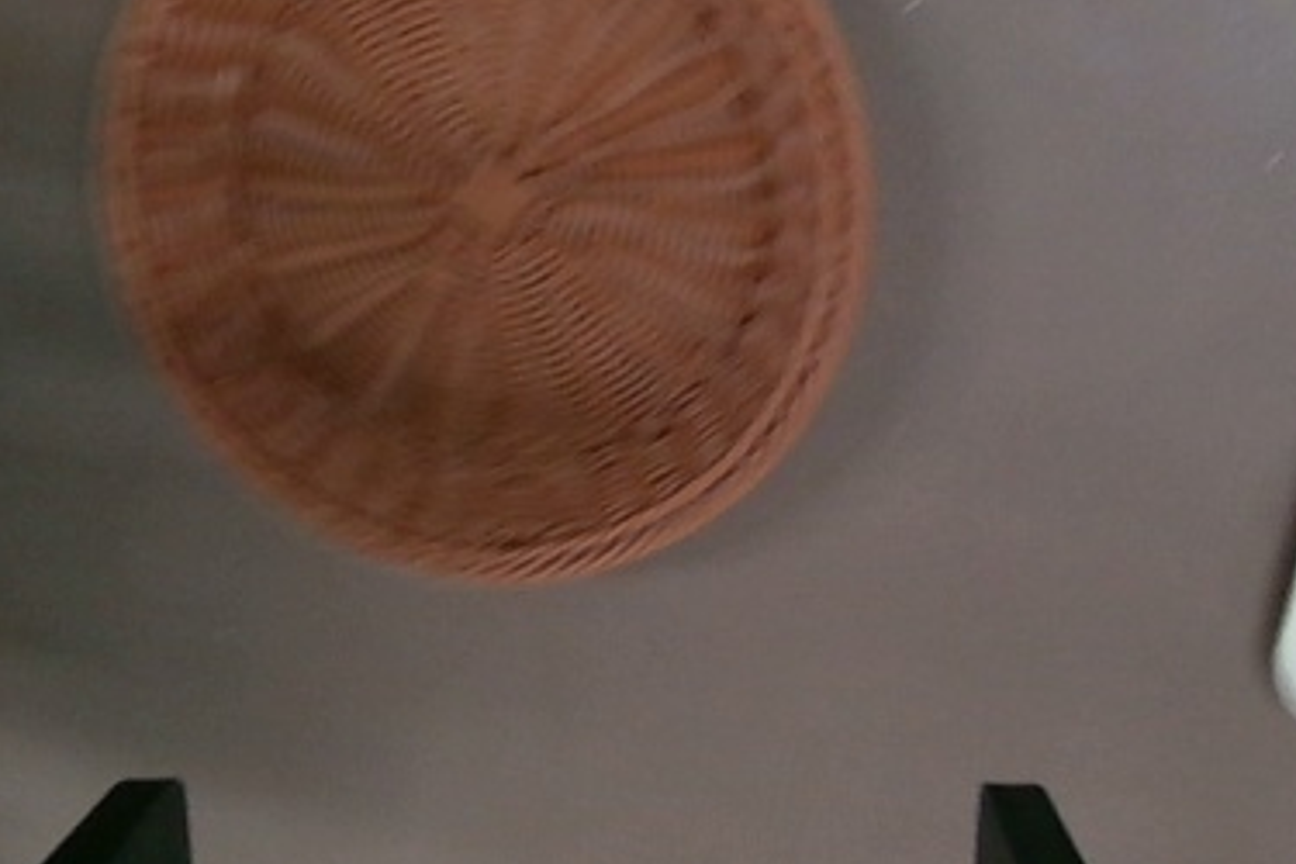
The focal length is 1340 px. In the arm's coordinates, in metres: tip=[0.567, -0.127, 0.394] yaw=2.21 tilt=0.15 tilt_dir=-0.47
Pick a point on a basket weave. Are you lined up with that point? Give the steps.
Basket weave: at (489, 146)
Where the gripper would land: (781, 294)
Offset right in the image: about -0.116 m
Offset up in the image: about 0.055 m
Image right, in the arm's axes = (cos(yaw), sin(yaw)) = (cos(2.21), sin(2.21)) = (-0.597, 0.803)
Image up, in the arm's axes = (-sin(yaw), cos(yaw)) = (-0.803, -0.597)
Move = offset right * image right + offset up * image up = -0.116 * (-0.597, 0.803) + 0.055 * (-0.803, -0.597) = (0.025, -0.126) m
Goal = tip + move = (0.567, -0.127) + (0.025, -0.126) = (0.592, -0.253) m
Distance to move = sqrt(0.025^2 + (-0.126)^2) = 0.128 m
Lined up (within 0.02 m)? 0.128 >= 0.02, so no
